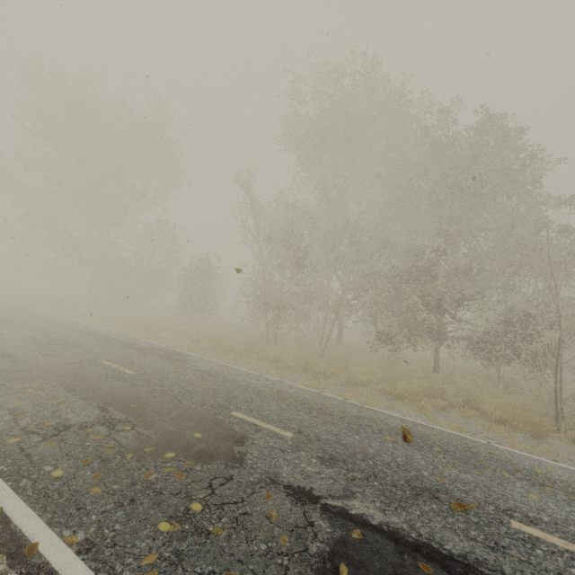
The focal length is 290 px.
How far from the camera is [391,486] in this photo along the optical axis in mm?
4492

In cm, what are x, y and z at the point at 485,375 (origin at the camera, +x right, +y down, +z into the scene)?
(1069, 477, 1551)

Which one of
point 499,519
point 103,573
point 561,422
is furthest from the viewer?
point 561,422

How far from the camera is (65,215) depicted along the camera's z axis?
27.0m

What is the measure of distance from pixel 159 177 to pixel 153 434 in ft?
88.1

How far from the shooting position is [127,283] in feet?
78.5

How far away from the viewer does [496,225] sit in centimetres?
1406

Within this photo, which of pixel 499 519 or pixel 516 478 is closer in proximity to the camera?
pixel 499 519

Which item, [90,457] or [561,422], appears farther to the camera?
[561,422]

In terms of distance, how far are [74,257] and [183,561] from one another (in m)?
32.9

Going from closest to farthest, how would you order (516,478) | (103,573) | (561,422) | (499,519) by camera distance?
1. (103,573)
2. (499,519)
3. (516,478)
4. (561,422)

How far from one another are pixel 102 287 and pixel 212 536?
2686 cm

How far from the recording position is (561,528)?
4.08m

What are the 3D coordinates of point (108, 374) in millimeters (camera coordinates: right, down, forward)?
(-4780, 2312, 7668)

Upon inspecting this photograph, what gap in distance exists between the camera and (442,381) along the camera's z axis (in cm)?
1321

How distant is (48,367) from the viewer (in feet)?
24.9

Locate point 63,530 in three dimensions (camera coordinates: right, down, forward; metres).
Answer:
(-2.38, 2.58, 3.05)

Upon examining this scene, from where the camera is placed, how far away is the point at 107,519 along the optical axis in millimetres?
3242

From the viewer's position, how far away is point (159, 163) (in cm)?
2514

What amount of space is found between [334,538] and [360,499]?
34.3 inches

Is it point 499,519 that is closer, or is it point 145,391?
point 499,519

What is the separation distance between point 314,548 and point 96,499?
2662 mm

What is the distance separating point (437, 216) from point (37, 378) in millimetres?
17392
